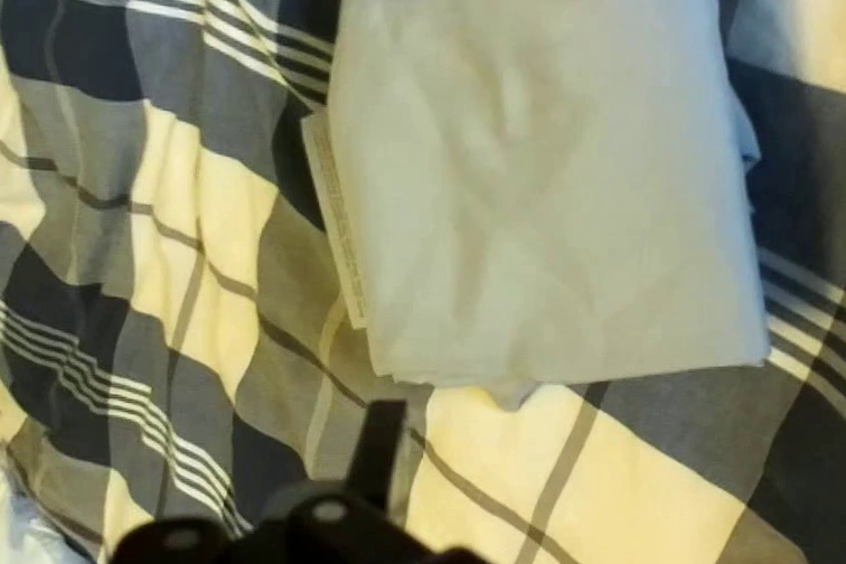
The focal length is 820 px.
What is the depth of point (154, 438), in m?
0.625
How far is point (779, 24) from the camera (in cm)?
28.0
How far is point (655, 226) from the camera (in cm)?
26.7
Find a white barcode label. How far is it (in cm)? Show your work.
Location: (312, 125)
Edges: (311, 115), (359, 328)
Apparent size = sqrt((359 - 311)^2 + (328 - 115)^2) = 218 px
True size: about 10.3 cm
Distance from the camera = focal length * true size / apparent size = 820 * 10.3 / 218 = 38.7 cm
